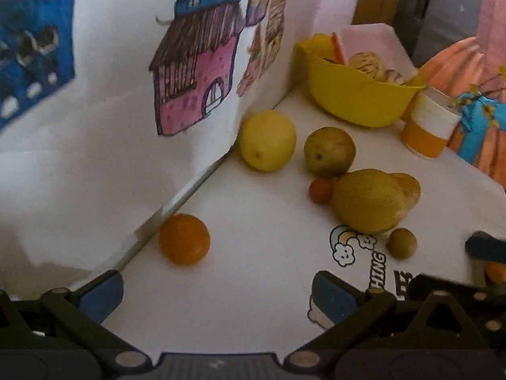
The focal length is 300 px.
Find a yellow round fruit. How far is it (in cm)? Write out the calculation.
Location: (267, 137)
Opposite edges: (263, 112), (273, 171)
Span in the image = sqrt((273 - 263)^2 + (171 - 112)^2) = 60 px
Real span: about 5.6 cm
Depth = focal length * real span / span in the image = 300 * 5.6 / 60 = 28.0 cm
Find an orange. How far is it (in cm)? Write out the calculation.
Location: (185, 238)
Opposite edges: (165, 221), (202, 258)
Span in the image = sqrt((202 - 165)^2 + (258 - 221)^2) = 52 px
Real span: about 3.3 cm
Depth = focal length * real span / span in the image = 300 * 3.3 / 52 = 19.0 cm
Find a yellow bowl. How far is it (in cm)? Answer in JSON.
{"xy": [343, 90], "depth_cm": 36.1}
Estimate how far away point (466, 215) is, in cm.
29.2
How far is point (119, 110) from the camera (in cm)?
11.7
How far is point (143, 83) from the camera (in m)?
0.122
